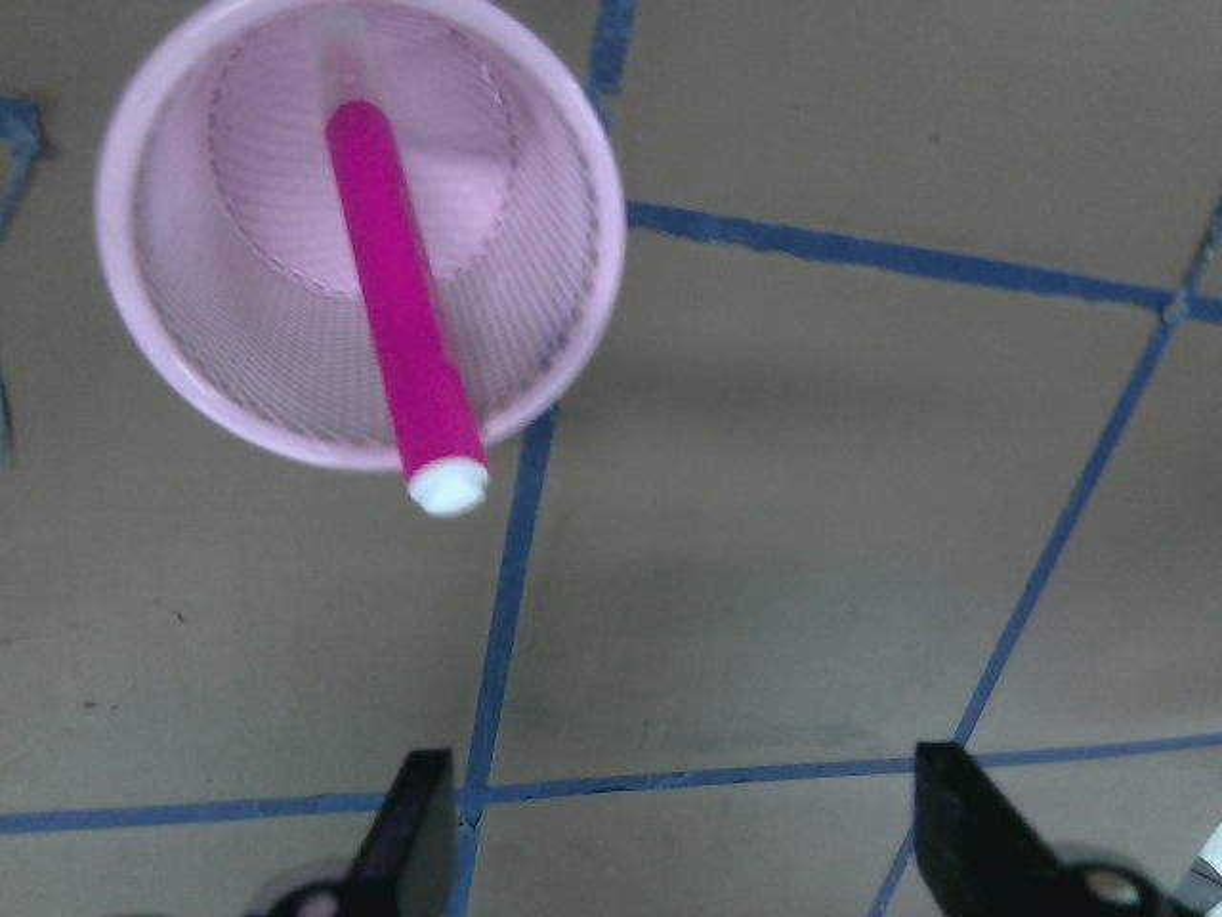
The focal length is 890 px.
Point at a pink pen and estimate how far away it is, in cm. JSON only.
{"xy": [443, 457], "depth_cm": 16.1}
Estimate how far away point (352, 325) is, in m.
0.233
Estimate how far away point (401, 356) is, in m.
0.170
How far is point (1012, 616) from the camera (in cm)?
40.3
